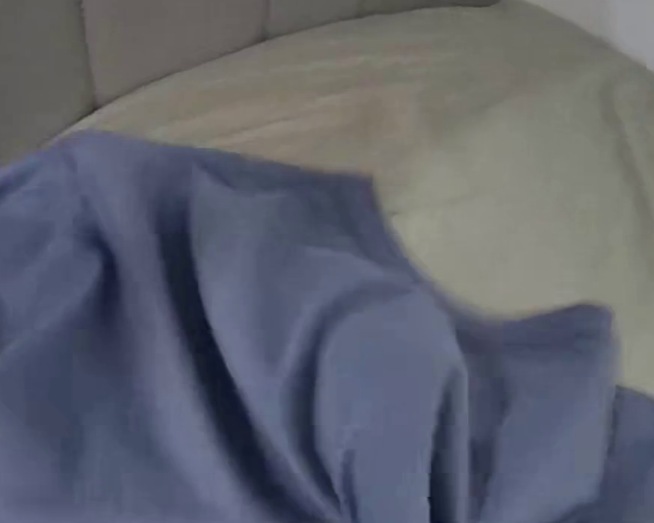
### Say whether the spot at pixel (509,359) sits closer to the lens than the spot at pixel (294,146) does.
Yes.

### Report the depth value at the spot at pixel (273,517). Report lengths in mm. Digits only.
110

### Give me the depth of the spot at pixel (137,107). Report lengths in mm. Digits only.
270

